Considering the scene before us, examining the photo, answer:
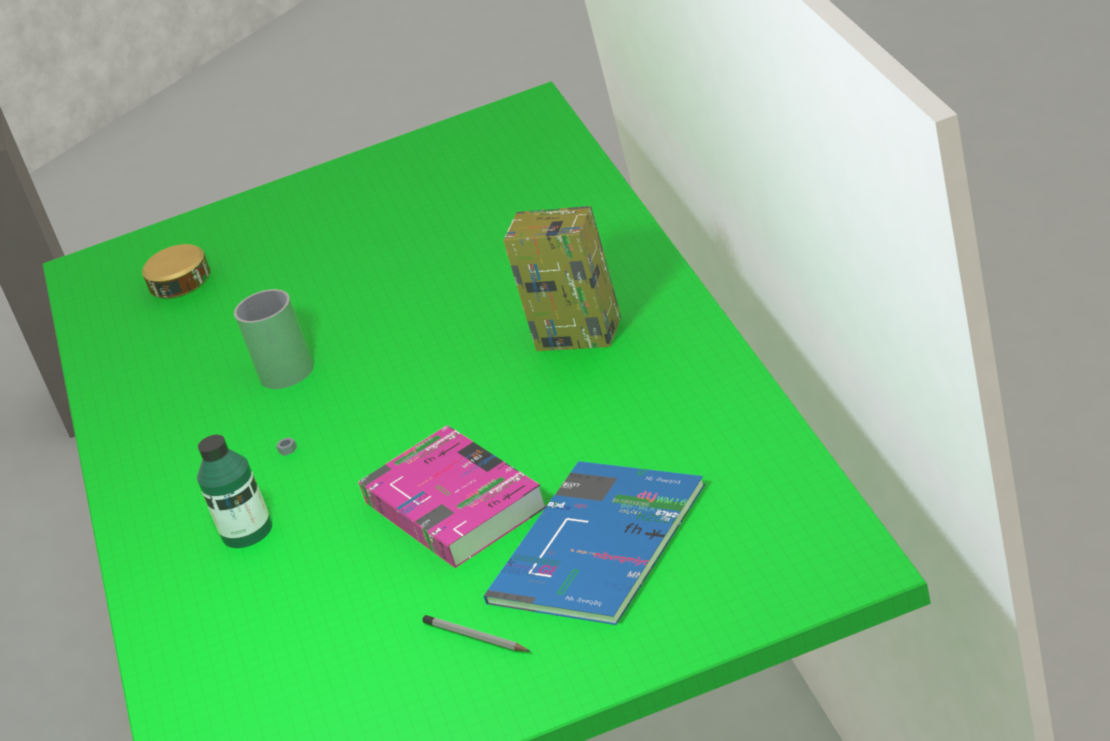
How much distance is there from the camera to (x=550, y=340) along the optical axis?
2.524 metres

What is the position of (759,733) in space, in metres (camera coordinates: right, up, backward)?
(0.308, -0.547, -3.273)

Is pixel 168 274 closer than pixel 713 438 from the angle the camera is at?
No

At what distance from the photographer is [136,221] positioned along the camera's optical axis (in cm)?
515.7

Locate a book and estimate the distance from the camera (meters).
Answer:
(452,495), 2.294 meters

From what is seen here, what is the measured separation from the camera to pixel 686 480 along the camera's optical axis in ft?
7.381

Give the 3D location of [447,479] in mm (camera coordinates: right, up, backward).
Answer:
(-115, -116, -2320)

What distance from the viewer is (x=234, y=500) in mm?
2326

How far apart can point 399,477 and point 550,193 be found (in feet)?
2.059

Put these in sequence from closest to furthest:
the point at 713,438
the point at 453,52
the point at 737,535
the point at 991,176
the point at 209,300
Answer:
the point at 737,535
the point at 713,438
the point at 209,300
the point at 991,176
the point at 453,52

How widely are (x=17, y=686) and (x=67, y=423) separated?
0.756 metres

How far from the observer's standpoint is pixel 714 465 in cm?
227.9

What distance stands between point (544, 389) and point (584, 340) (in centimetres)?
8.3

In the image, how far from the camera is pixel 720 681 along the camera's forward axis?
2040 mm

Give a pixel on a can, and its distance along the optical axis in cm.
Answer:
(176,272), 283.5 cm

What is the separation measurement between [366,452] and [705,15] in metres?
0.620

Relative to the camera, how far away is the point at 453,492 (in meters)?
2.298

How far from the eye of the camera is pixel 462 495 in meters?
2.289

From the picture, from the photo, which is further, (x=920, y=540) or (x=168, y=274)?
(x=168, y=274)
